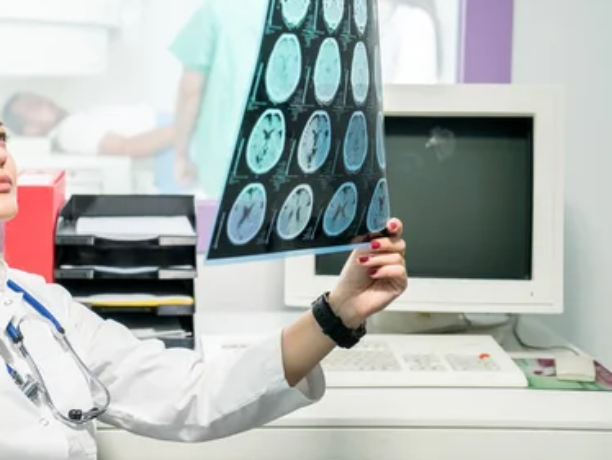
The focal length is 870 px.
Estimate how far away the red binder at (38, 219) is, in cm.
163.1
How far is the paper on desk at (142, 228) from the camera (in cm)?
170.2
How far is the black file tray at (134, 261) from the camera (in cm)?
166.9
